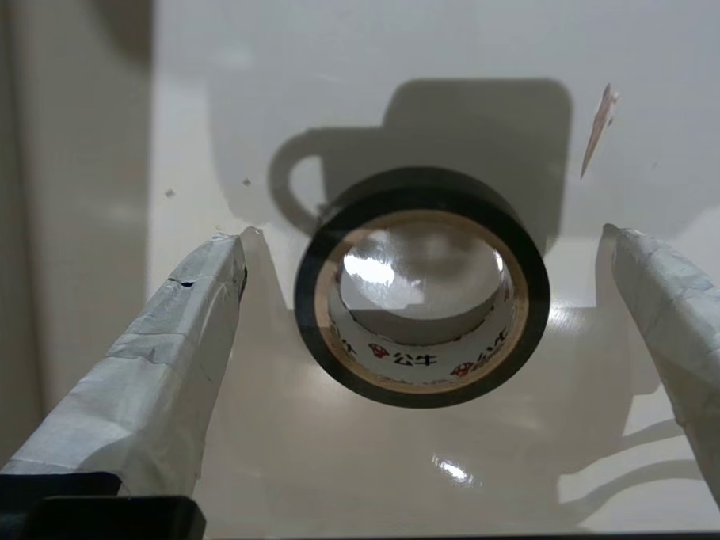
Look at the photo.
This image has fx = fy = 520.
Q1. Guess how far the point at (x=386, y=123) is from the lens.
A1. 129 millimeters.

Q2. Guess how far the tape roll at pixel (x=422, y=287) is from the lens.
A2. 146 millimeters.

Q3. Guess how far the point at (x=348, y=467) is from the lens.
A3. 185 millimeters.

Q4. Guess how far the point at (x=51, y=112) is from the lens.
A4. 131 millimeters.

